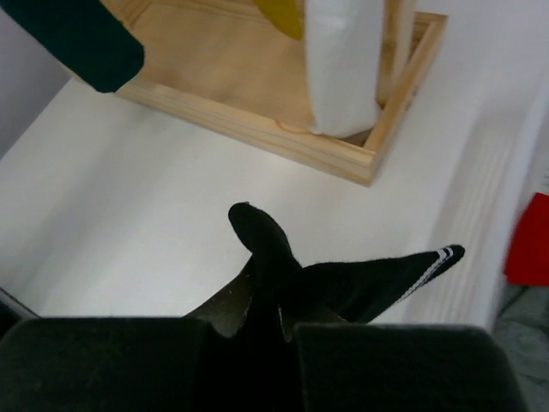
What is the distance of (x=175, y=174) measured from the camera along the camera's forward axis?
18.51 inches

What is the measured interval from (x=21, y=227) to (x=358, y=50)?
52.2 cm

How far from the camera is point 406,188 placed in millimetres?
384

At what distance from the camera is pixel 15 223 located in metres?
0.500

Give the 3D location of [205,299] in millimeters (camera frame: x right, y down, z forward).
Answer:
(-78, 103, 380)

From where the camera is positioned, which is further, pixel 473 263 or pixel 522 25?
pixel 522 25

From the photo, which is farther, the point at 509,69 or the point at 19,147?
the point at 19,147

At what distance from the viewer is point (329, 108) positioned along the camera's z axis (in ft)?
1.000

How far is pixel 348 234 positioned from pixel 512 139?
0.717 feet

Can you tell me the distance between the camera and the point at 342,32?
0.222m

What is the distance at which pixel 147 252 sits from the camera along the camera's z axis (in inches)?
16.70

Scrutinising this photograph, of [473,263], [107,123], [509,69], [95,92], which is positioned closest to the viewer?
[473,263]

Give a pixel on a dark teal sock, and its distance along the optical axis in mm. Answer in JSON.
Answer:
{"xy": [77, 39], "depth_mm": 369}

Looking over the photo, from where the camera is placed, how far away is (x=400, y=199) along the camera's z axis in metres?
0.380

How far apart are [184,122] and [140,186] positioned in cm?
11.9

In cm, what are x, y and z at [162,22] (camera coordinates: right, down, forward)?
(-21.3, -35.5, 63.4)

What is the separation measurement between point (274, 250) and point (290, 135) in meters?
0.287

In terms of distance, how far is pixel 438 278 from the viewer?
335 millimetres
